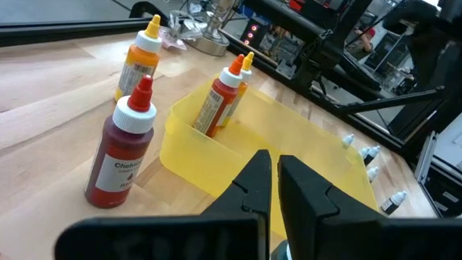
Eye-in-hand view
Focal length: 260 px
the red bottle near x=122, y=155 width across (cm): 3
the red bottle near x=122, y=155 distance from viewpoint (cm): 20
